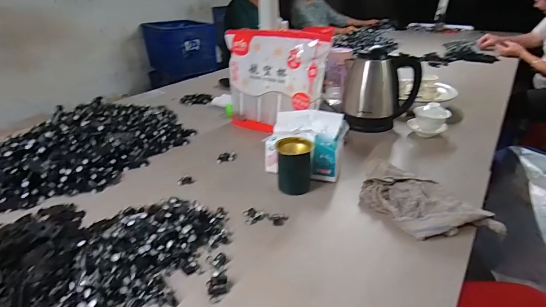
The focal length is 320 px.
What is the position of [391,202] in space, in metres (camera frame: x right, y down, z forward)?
(0.219, 0.092, 0.599)

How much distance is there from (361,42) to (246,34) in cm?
122.3

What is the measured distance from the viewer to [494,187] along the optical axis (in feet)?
3.279

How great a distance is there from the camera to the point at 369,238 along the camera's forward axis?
558mm

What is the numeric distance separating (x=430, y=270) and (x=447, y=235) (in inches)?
3.40

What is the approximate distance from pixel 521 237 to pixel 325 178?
2.059ft

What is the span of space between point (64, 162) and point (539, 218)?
119.6 centimetres

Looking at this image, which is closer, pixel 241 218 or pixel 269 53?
pixel 241 218

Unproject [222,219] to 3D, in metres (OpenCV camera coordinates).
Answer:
(-0.093, 0.122, 0.595)

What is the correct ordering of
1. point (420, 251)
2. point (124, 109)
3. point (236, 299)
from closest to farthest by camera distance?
1. point (236, 299)
2. point (420, 251)
3. point (124, 109)

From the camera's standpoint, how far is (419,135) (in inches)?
35.30

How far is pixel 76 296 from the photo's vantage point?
1.443 ft

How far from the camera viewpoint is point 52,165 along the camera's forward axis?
27.05 inches

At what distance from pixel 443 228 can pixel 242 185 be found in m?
0.387

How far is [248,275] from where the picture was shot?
0.489 meters

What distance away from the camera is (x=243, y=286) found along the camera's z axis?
471mm

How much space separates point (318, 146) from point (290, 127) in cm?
9.0

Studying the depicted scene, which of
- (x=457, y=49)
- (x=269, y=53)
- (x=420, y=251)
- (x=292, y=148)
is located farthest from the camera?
(x=457, y=49)

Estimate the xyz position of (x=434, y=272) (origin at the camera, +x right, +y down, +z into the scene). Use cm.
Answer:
(23.9, 17.7, 48.0)

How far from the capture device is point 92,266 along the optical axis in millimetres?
476

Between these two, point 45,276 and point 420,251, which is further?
point 420,251

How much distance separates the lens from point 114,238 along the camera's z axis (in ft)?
1.640

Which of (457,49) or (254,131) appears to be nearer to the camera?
(254,131)
